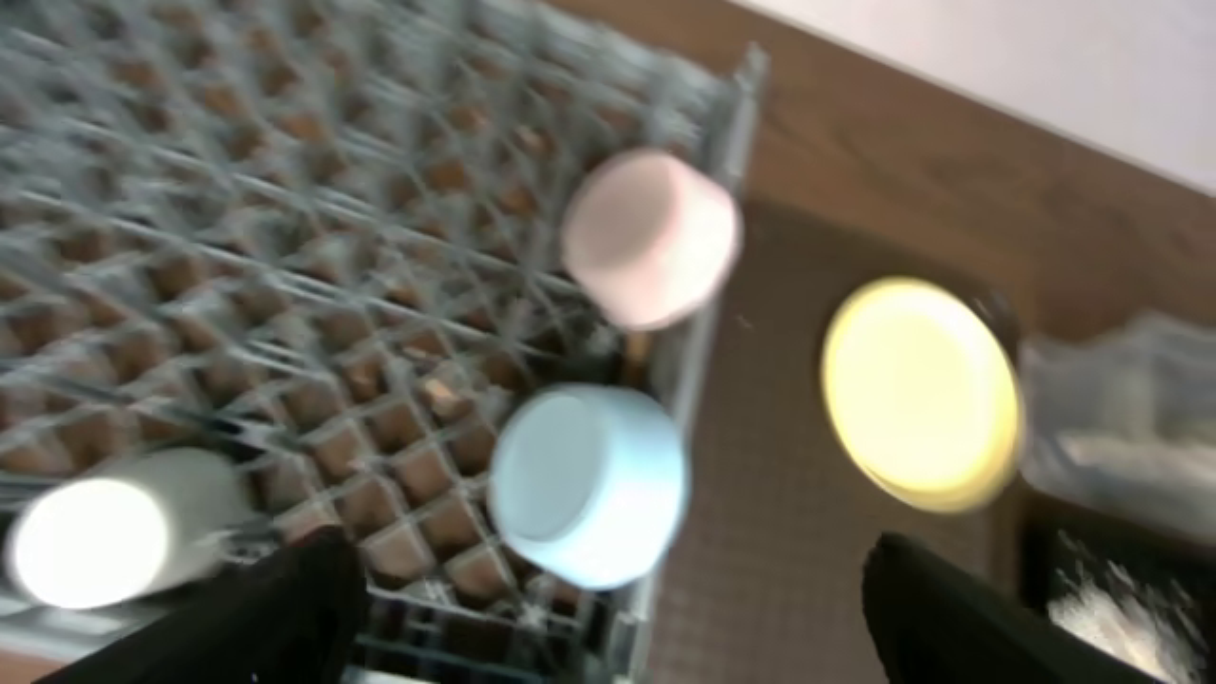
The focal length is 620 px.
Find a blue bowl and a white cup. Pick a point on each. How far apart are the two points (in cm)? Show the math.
Blue bowl: at (591, 483), depth ≈ 31.4 cm
White cup: at (105, 538), depth ≈ 27.2 cm
Difference in the image plane ≈ 21.6 cm
Depth difference = 31.4 - 27.2 = 4.2 cm
Total distance = sqrt(difference in the image plane^2 + depth difference^2) = sqrt(21.6^2 + 4.2^2) = 22.0 cm
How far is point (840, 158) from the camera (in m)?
0.566
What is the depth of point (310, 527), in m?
0.376
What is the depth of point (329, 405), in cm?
39.4
